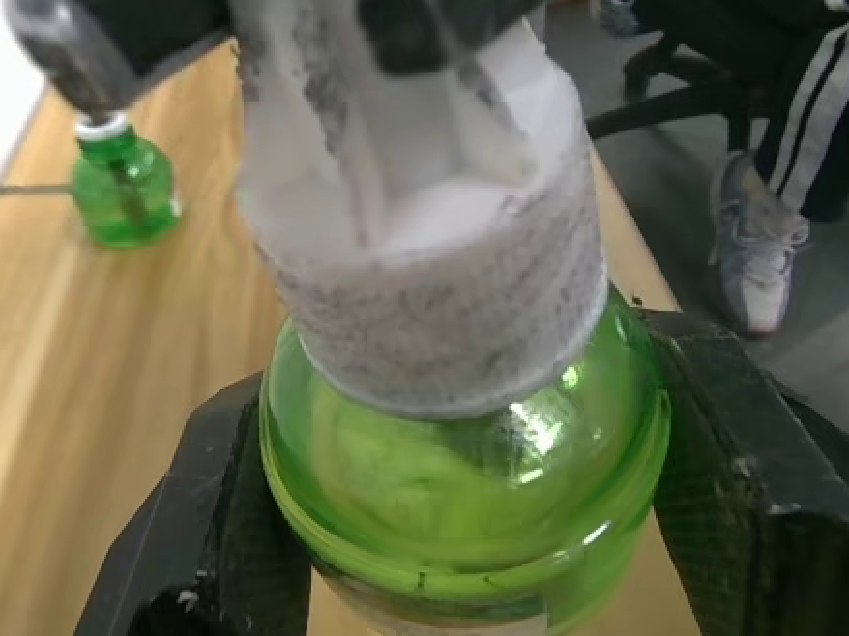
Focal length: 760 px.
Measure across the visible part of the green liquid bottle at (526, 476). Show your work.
Actual size ≈ 3.8 cm
Edges: (274, 499), (663, 464)
Apparent size = sqrt((663 - 274)^2 + (499 - 464)^2) = 391 px
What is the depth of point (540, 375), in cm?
6.1
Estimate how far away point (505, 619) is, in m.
0.072
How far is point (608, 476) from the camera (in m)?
0.070
